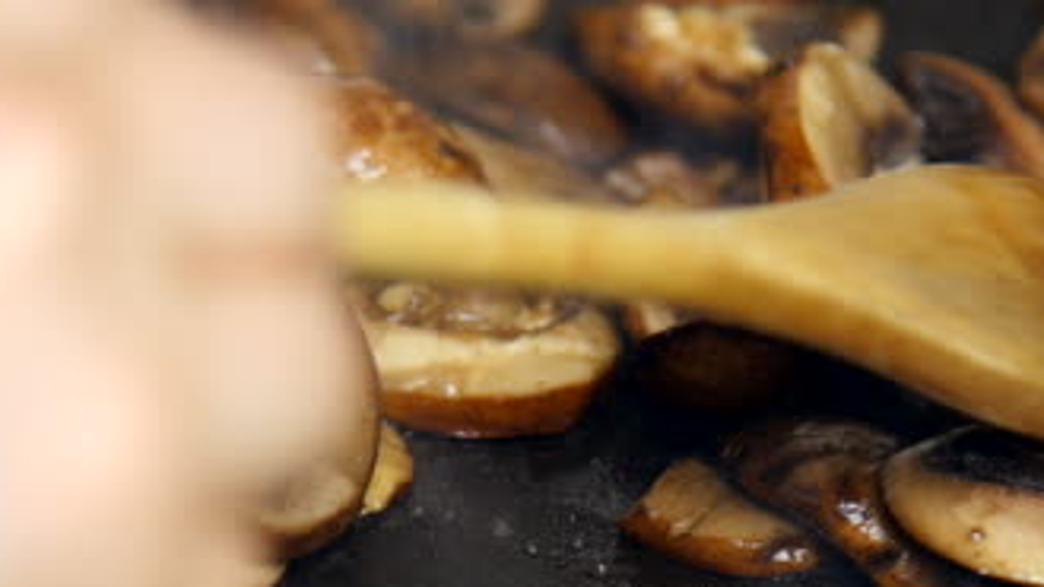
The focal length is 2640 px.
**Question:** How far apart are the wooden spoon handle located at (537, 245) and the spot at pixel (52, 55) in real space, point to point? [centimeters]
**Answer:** The straight-line distance between the wooden spoon handle located at (537, 245) and the spot at pixel (52, 55) is 11.5 centimetres.

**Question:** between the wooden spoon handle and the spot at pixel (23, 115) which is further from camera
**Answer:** Seen from the camera, of the wooden spoon handle and the spot at pixel (23, 115) the further one is the wooden spoon handle.

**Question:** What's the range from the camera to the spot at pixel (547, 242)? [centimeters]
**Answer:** The camera is separated from the spot at pixel (547, 242) by 41.9 centimetres.

